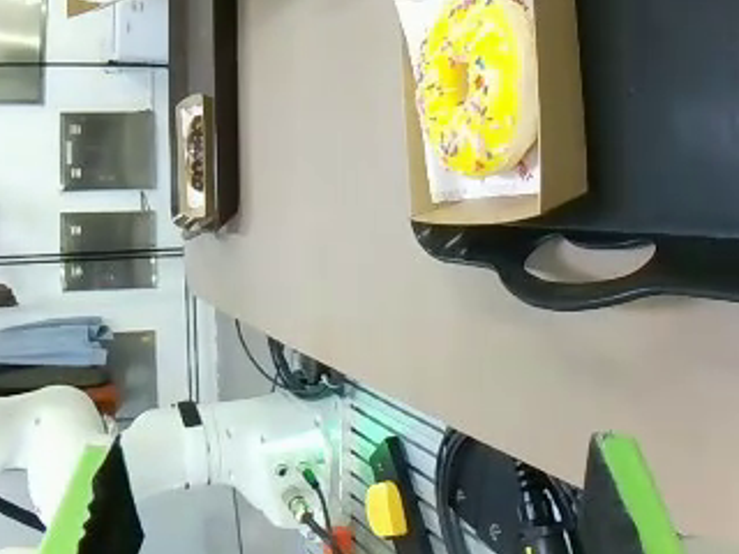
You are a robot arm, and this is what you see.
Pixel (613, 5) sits 34.7 cm from the camera.
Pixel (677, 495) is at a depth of 33.7 cm.
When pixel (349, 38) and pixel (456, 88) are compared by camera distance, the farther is pixel (349, 38).
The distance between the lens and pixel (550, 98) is 36.1 cm.
